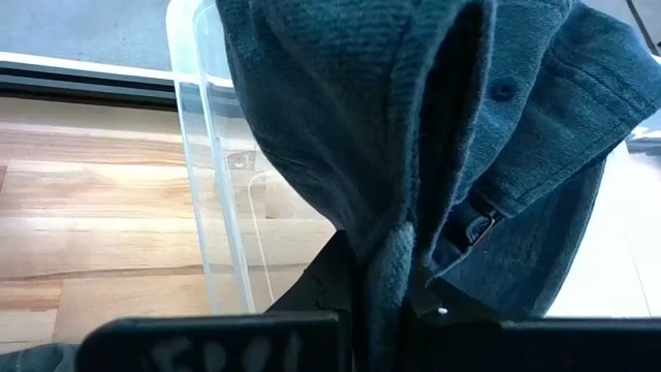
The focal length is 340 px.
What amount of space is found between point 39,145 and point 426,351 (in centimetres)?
32.0

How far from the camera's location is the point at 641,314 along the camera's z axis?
358 mm

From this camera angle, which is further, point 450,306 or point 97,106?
point 97,106

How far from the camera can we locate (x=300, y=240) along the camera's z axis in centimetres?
28.1

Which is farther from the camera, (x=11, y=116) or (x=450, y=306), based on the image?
(x=11, y=116)

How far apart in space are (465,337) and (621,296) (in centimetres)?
44.1

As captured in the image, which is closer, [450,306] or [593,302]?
[450,306]

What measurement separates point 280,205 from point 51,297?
17.0 centimetres

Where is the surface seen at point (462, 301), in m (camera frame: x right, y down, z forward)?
(0.025, 0.022, 0.064)

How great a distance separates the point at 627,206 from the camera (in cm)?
41.4

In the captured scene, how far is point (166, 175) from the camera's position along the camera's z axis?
0.900ft

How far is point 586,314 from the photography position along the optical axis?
338 mm

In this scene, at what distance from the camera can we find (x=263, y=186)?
0.29 m

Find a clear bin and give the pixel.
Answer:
(207,155)

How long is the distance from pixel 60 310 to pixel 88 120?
0.15 meters

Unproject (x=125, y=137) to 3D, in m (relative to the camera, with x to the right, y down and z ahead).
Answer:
(-0.173, -0.042, 0.276)

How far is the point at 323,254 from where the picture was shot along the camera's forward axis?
0.09 metres

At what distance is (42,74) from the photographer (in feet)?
0.89
